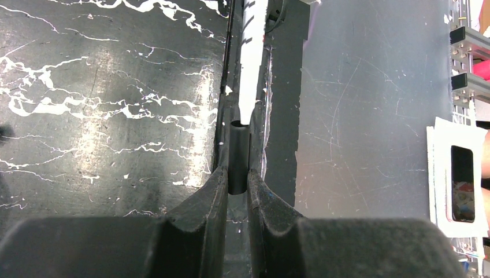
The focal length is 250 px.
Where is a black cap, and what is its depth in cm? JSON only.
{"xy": [238, 153], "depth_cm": 13.3}
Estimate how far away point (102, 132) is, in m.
0.275
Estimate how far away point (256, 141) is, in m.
0.344
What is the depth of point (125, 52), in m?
0.293
